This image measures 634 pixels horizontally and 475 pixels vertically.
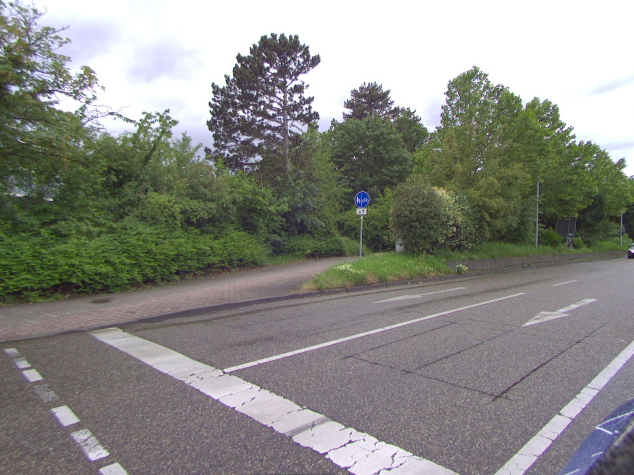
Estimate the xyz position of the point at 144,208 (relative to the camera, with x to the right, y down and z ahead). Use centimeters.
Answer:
(-544, -88, 1210)

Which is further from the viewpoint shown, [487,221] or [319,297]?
[487,221]

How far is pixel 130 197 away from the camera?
13.4 m

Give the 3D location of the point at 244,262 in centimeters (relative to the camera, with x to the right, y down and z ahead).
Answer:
(-312, 104, 1672)

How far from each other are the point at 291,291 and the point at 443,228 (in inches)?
386

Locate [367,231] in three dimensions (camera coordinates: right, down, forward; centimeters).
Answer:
(408, -47, 3239)

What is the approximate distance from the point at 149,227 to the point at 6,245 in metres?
3.74

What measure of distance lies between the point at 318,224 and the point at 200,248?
10311mm

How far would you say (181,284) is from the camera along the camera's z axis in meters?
11.6

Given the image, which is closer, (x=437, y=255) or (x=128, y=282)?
(x=128, y=282)

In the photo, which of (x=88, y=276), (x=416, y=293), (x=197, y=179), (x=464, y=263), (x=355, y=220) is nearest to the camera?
(x=88, y=276)

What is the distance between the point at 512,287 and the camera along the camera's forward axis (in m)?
12.5

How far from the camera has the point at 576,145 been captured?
94.3 feet

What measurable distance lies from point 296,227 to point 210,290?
1321 centimetres

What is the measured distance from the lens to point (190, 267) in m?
13.5

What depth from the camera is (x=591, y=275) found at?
17.1m

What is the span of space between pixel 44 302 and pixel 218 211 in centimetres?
716

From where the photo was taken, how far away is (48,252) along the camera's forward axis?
8689 mm

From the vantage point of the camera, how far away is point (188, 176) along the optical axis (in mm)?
14919

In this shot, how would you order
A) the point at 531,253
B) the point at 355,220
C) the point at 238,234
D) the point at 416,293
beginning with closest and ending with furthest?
the point at 416,293, the point at 238,234, the point at 531,253, the point at 355,220

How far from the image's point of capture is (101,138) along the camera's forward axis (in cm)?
1494

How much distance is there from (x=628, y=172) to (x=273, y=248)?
165ft

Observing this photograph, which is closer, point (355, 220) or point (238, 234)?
point (238, 234)
